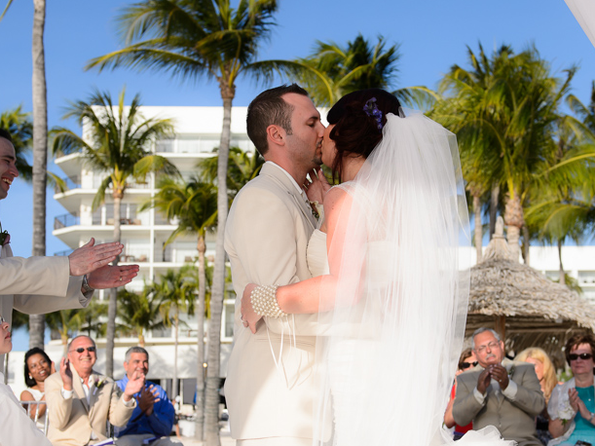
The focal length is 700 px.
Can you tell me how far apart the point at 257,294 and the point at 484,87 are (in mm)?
19302

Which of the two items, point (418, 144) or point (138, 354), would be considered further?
point (138, 354)

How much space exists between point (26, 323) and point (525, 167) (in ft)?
144

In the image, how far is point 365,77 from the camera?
22.5 metres

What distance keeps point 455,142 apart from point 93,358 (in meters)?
5.02

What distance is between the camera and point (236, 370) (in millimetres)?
2828

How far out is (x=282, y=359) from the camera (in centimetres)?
277

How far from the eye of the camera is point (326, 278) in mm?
2649

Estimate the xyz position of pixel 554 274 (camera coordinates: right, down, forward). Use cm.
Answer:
(2291, 454, 6117)

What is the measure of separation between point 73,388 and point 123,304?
49.0m

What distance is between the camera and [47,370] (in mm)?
8708

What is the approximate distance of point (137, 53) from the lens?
759 inches

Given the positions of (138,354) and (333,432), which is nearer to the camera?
(333,432)

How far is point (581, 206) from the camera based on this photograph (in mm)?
29538

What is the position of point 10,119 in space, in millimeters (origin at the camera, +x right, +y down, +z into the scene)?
(-12545, -4526, 31964)

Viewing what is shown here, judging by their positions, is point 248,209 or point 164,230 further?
point 164,230

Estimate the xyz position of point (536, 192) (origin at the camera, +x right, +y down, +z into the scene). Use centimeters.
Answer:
(669, -87, 1935)

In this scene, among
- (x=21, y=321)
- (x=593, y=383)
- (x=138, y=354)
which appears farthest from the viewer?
(x=21, y=321)

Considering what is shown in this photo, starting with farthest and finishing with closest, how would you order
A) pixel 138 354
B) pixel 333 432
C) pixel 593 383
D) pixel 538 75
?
pixel 538 75 > pixel 138 354 > pixel 593 383 > pixel 333 432

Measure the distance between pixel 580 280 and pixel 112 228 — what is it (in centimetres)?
3987

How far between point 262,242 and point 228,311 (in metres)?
58.4

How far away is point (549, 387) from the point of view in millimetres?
6932

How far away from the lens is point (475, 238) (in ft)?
101
